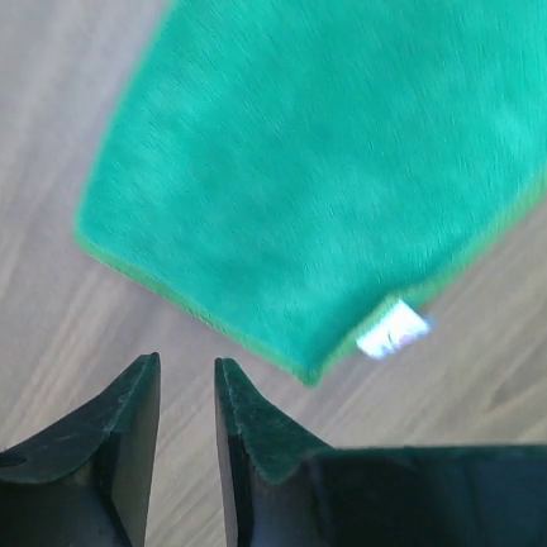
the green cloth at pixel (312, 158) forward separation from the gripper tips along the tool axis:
0.083 meters
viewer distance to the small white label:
0.215 meters
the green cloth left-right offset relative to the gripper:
Right by 0.047 meters
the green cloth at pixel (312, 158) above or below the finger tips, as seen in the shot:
Above
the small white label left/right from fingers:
Right by 0.092 meters
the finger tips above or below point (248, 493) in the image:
Above
